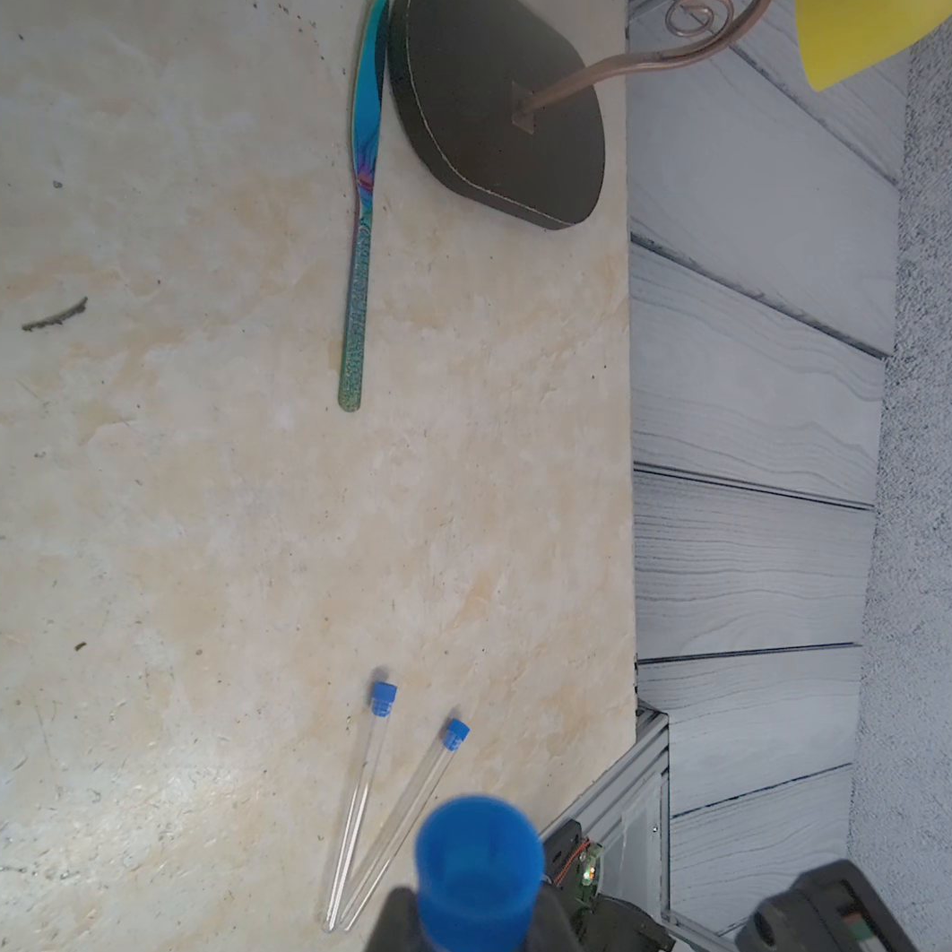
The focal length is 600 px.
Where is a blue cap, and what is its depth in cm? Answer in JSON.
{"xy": [476, 846], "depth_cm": 7.4}
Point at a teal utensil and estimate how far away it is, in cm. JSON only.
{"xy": [369, 70], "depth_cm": 35.5}
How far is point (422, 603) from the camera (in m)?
0.442
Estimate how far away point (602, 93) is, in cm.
51.6
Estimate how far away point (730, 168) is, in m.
0.571
